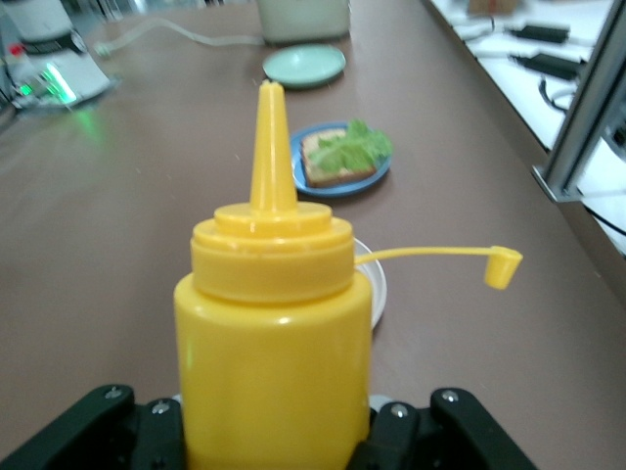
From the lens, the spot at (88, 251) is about 58.2 centimetres away.
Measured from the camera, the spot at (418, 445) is 9.7 centimetres away.
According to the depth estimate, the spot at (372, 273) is 48.0 centimetres from the camera.
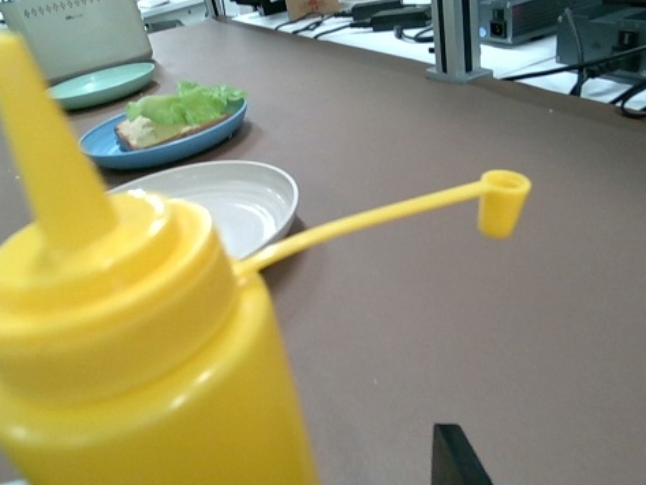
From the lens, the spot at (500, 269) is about 30.3 centimetres away.
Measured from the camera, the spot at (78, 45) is 103.5 centimetres away.
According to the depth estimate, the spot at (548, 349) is 24.5 centimetres from the camera.
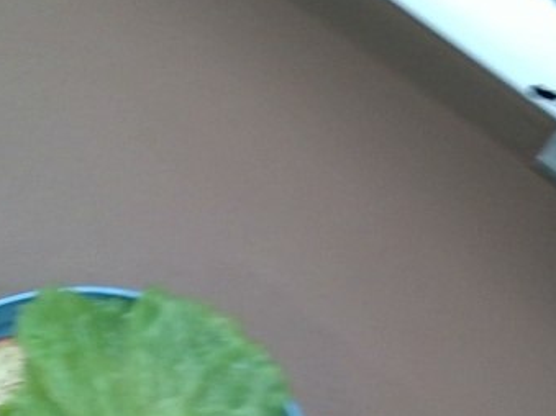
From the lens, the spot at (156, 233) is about 32.5 centimetres away.
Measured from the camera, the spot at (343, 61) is 41.1 centimetres away.
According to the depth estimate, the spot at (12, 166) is 33.0 centimetres from the camera.
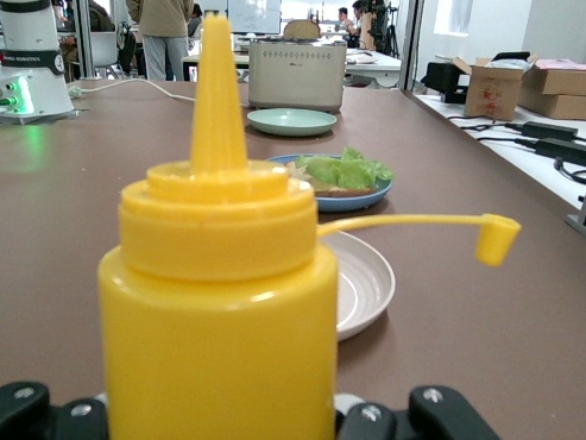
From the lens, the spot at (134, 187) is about 8.9 centimetres away.
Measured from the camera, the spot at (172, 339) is 7.8 centimetres away.
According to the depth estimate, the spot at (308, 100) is 118.0 centimetres from the camera.
